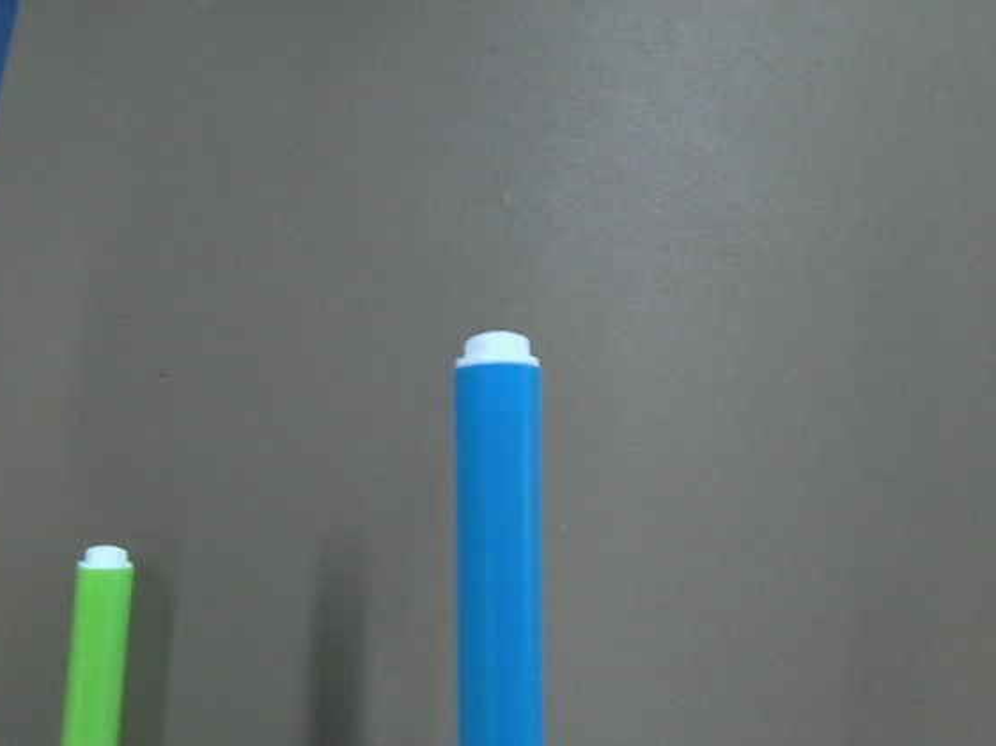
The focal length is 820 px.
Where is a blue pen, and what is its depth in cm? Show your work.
Position in the image: (497, 371)
Edge pixels: (459, 591), (541, 590)
Apparent size = √((541 - 459)² + (591 - 590)²) = 82 px
Physical size ≈ 1.4 cm
Distance = focal length · physical size / apparent size = 820 · 1.4 / 82 = 14.0 cm
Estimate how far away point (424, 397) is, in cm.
26.0
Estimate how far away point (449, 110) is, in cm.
27.2
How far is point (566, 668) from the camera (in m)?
0.250
